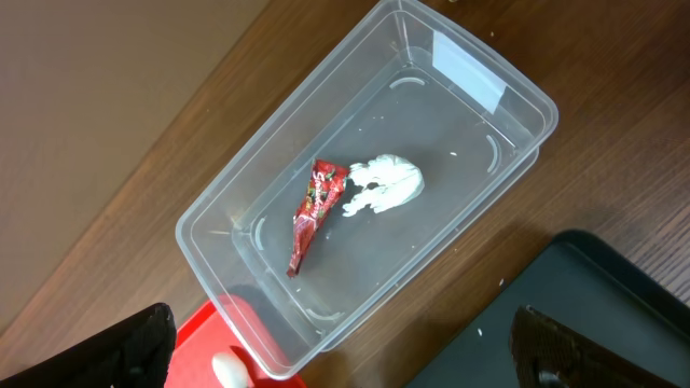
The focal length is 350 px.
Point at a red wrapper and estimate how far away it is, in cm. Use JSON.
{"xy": [329, 174], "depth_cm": 38.6}
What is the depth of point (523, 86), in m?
0.26
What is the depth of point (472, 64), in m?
0.30
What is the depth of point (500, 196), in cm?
35.1
